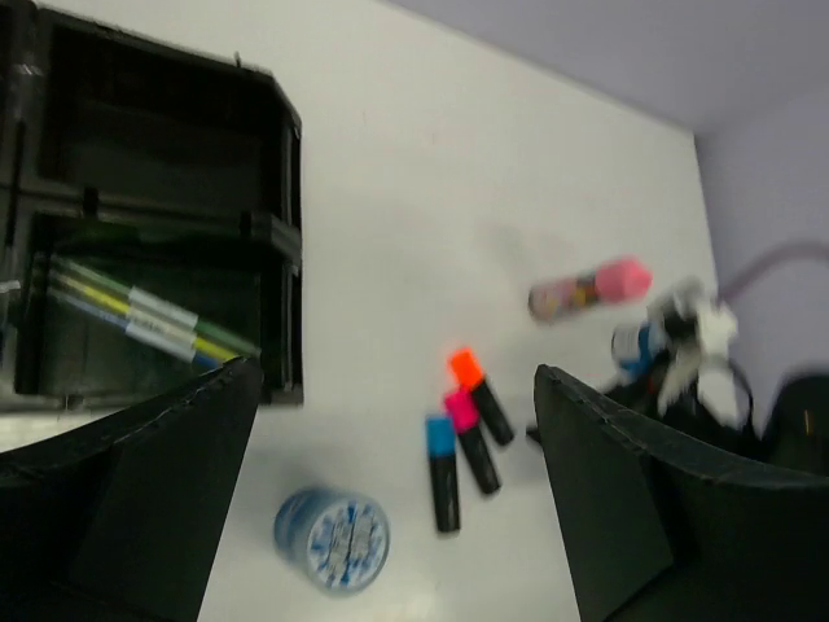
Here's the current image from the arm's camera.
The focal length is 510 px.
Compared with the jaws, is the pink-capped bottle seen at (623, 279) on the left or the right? right
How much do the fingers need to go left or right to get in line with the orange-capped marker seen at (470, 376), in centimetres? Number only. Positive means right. +5.9
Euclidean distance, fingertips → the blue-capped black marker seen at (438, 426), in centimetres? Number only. 32.4
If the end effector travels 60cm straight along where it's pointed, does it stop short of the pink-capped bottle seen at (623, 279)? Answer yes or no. no
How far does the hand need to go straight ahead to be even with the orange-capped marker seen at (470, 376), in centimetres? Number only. 18.5
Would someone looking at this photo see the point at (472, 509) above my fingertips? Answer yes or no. no
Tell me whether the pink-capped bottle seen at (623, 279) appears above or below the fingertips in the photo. above
